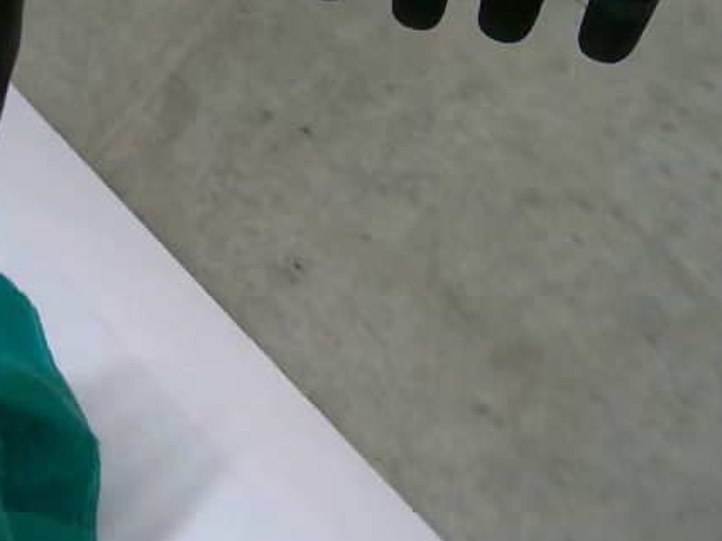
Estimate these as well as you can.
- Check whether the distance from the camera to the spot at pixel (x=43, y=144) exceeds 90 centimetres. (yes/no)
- No
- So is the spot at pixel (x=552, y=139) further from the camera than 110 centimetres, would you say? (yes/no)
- No
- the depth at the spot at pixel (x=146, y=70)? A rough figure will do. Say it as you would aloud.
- Fifty-nine centimetres
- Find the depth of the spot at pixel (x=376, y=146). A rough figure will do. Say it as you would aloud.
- Fifty-seven centimetres
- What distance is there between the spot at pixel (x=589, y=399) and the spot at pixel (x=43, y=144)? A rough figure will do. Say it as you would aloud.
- Fifty-two centimetres
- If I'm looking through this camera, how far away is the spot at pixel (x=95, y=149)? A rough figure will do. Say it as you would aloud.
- Sixty-one centimetres
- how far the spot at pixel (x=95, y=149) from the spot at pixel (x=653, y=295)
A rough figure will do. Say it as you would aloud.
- Fifty centimetres
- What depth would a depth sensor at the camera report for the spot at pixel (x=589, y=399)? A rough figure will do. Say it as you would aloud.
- Fifty-seven centimetres
